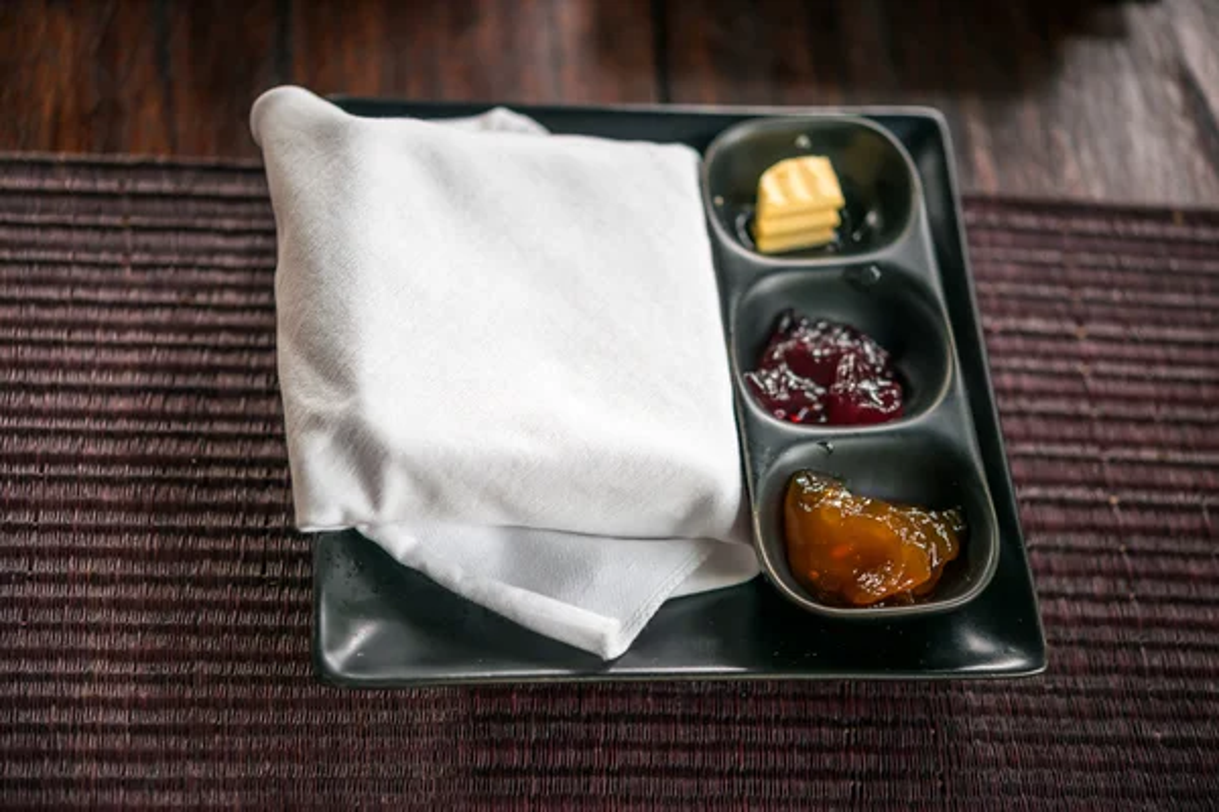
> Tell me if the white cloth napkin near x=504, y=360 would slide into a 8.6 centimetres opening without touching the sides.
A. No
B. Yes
A.
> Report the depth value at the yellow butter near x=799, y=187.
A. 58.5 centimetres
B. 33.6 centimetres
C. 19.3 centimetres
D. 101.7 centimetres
A.
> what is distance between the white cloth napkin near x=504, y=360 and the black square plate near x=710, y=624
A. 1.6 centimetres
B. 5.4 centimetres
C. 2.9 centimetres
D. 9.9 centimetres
D.
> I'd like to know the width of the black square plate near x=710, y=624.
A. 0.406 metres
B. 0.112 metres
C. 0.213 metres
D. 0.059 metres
C.
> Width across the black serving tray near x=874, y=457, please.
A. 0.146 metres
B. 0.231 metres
B.
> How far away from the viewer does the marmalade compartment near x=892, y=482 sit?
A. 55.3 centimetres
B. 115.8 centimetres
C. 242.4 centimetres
A.
